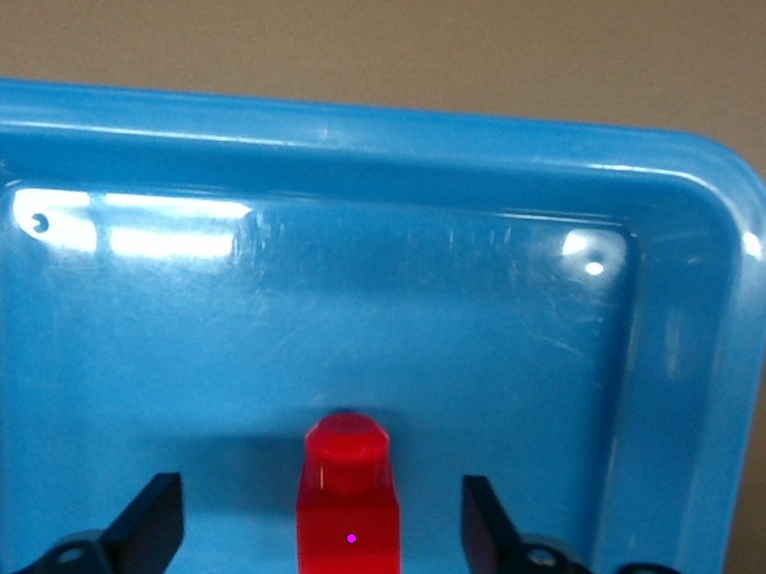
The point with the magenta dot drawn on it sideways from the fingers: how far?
right by 0.010m
